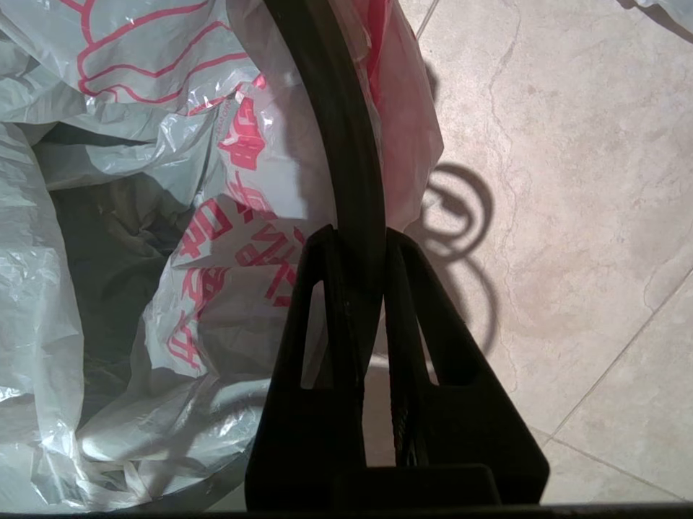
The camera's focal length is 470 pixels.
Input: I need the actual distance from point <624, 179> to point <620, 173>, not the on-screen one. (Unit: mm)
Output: ~7mm
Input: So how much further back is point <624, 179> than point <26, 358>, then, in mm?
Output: ~226mm
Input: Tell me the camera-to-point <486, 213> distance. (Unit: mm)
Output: ~394mm
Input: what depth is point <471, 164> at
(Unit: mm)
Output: ~381mm
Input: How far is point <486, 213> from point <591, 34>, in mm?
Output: ~148mm
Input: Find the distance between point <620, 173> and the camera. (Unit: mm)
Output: ~378mm
